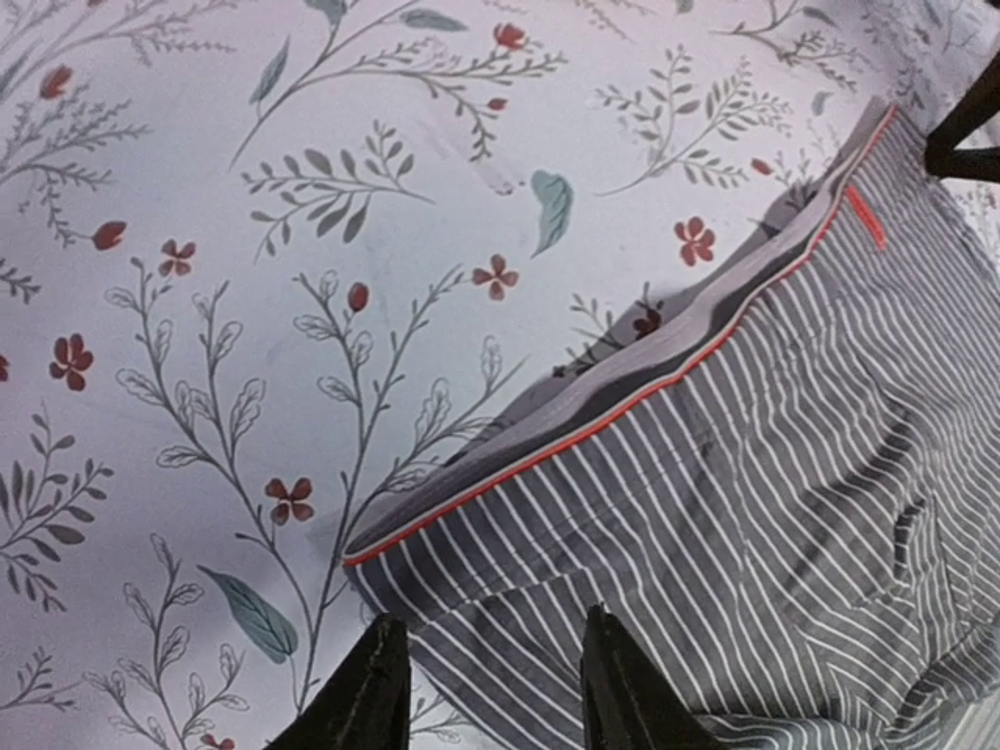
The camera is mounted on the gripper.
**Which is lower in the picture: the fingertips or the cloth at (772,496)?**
The fingertips.

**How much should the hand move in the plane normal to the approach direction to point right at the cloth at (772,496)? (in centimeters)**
Right: 9.2 centimeters; down: 2.0 centimeters.

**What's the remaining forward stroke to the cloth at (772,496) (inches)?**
About 2.5 inches.

